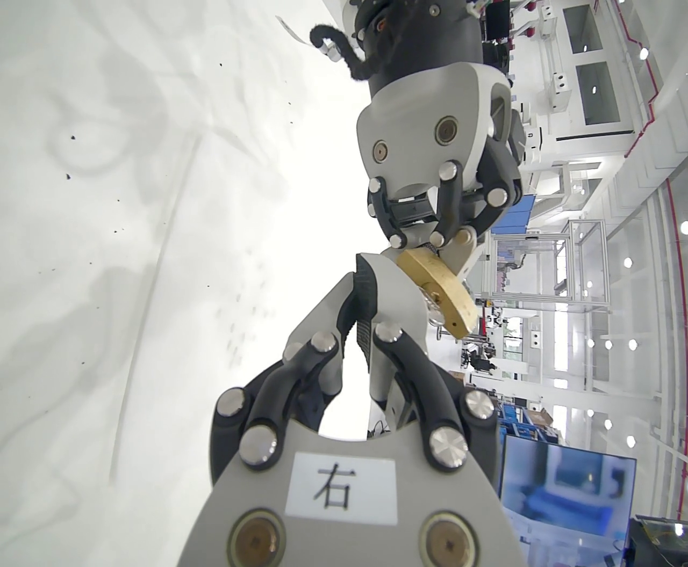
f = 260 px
Looking at the point at <176, 239> and the point at <223, 197>, the one further back is the point at <223, 197>.
Looking at the point at <206, 313> and the point at <610, 99>, the camera sits closer to the point at <206, 313>.
The camera is separated from the point at <234, 202> by 0.257 m.
As far as I can tell, the point at <160, 515> is 0.195 m from the camera.
